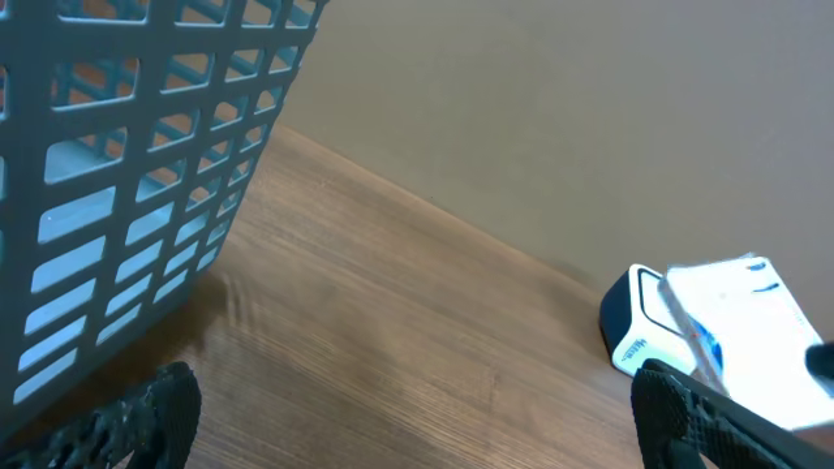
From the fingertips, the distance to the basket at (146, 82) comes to 12.0 cm.
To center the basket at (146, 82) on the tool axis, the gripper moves 8.3 cm to the left and 5.8 cm up.
